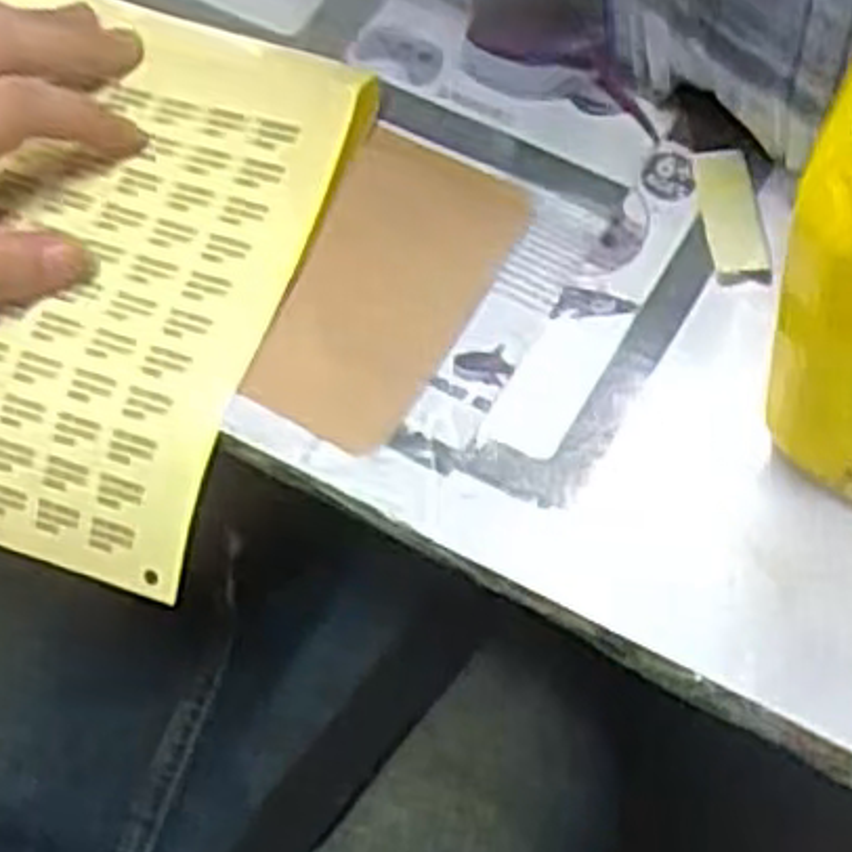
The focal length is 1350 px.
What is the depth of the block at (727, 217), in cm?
45.8
